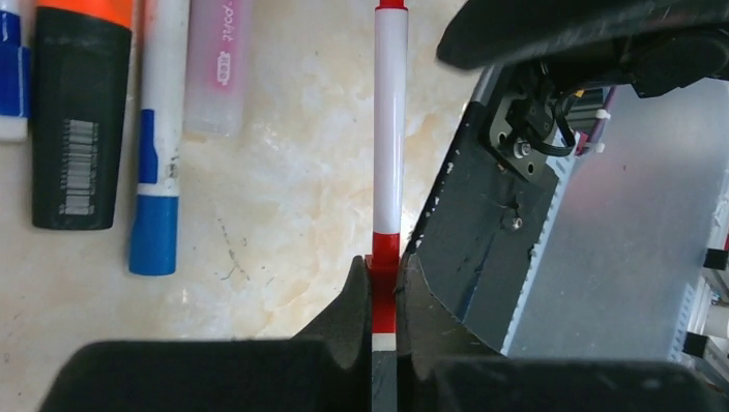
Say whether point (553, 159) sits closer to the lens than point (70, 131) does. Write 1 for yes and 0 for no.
0
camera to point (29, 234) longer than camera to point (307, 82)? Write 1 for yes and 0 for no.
0
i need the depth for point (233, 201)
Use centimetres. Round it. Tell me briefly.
I'd say 21 centimeters.
